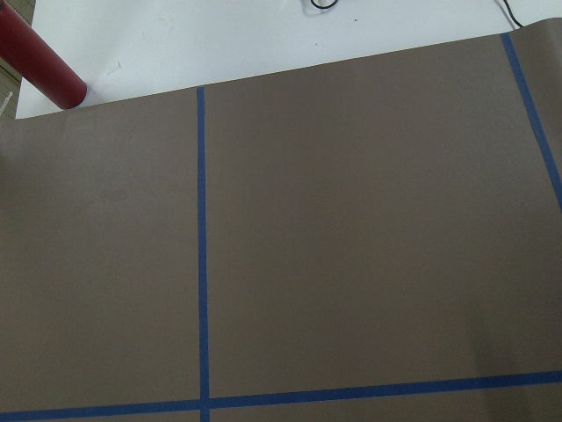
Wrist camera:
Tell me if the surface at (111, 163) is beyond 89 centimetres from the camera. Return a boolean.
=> False
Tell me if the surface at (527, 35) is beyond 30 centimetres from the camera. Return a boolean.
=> True
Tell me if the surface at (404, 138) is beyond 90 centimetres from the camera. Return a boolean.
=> False
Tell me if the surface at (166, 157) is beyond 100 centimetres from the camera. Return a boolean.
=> False
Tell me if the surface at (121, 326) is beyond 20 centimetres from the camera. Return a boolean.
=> True
